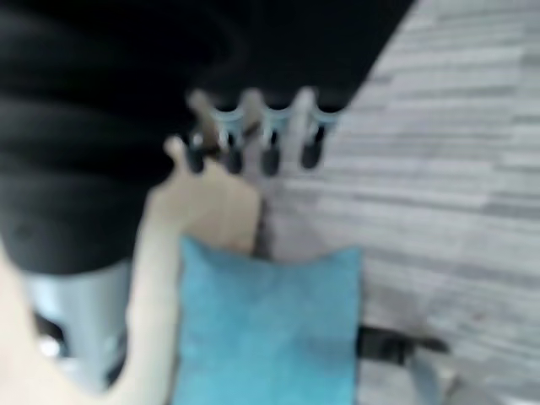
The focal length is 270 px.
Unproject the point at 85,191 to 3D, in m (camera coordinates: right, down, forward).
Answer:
(-0.045, -0.006, 0.070)

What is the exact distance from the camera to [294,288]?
1.531 ft

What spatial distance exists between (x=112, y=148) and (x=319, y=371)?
50.3cm

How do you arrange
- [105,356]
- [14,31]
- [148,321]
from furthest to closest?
[148,321], [105,356], [14,31]

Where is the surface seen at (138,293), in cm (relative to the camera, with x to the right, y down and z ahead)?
(-16.9, 11.1, 38.2)

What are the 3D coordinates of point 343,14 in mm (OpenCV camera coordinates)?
(20, -47, 63)

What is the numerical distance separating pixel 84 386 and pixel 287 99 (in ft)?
0.68

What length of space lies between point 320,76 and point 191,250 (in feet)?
1.22

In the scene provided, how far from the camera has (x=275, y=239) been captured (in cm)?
62.4

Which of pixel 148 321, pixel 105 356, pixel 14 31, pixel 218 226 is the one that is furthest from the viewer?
pixel 218 226

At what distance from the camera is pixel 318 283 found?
48.5cm

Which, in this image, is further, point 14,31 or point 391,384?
point 391,384

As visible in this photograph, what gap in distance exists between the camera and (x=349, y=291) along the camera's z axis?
19.47 inches

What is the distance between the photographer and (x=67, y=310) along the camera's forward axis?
0.319 ft

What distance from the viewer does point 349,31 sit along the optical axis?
6.6cm

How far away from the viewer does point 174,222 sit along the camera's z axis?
0.42 metres

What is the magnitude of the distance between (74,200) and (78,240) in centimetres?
1.6

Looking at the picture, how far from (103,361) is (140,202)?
125 mm

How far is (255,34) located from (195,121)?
0.089 feet

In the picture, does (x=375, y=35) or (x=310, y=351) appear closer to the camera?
(x=375, y=35)

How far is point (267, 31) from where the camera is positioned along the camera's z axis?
6.4 centimetres

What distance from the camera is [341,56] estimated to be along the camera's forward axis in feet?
0.24

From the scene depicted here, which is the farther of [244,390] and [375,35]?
[244,390]
